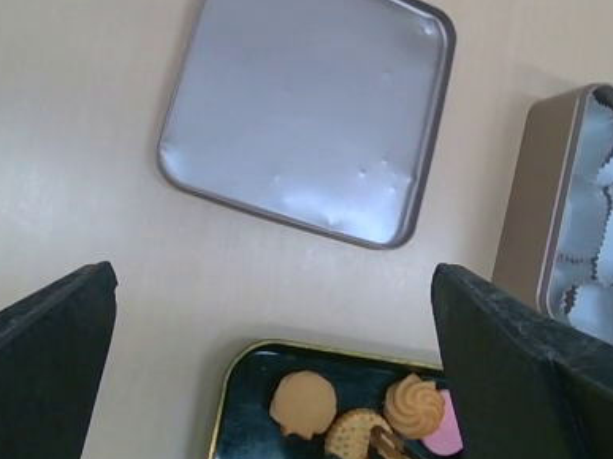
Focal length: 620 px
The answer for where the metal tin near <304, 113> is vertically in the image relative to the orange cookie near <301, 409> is up.
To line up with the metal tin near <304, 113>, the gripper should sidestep right.
